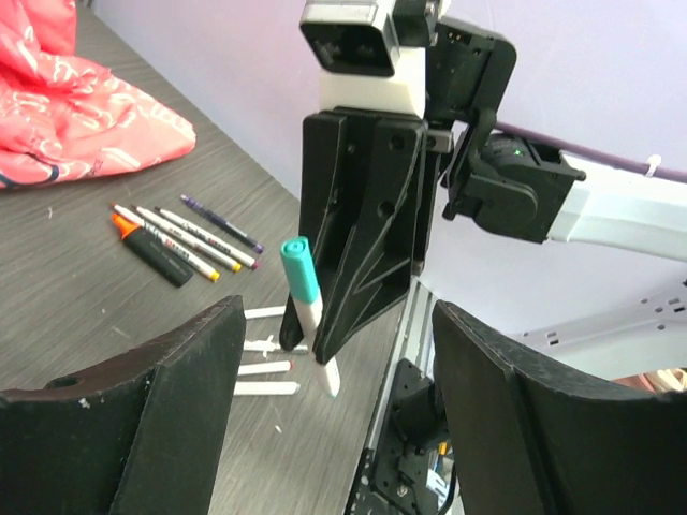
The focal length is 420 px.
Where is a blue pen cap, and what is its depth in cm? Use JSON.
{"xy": [296, 258], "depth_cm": 16.9}
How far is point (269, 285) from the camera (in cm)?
52.2
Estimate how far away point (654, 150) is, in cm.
56.6
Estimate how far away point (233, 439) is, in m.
0.372
